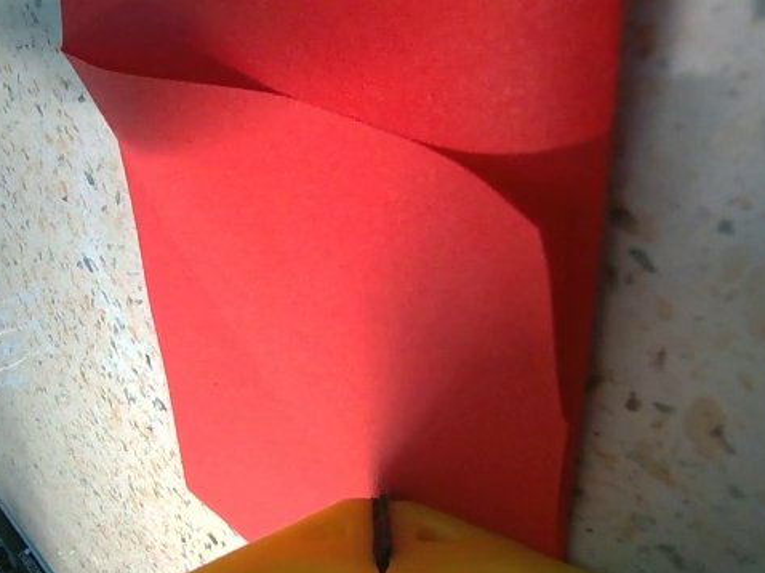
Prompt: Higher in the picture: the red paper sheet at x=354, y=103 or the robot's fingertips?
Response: the red paper sheet at x=354, y=103

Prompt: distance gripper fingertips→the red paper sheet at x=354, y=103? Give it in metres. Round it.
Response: roughly 0.06 metres

